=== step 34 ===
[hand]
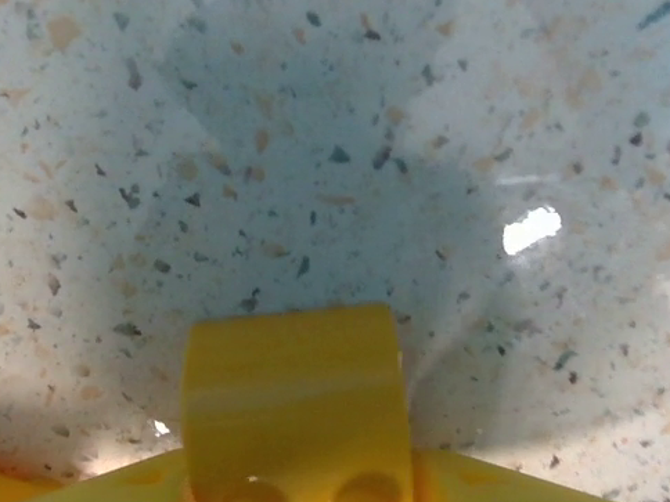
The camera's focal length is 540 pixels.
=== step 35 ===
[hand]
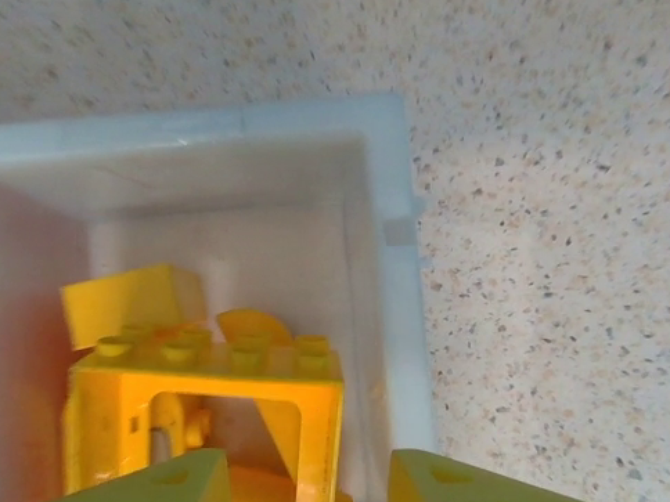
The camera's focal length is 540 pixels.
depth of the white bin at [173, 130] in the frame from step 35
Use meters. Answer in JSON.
{"value_m": 0.132}
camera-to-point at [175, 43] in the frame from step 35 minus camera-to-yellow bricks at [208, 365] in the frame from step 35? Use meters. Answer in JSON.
{"value_m": 0.074}
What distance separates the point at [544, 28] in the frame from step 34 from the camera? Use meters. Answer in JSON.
{"value_m": 0.070}
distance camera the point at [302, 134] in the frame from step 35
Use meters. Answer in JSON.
{"value_m": 0.134}
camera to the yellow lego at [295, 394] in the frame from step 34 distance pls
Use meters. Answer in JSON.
{"value_m": 0.072}
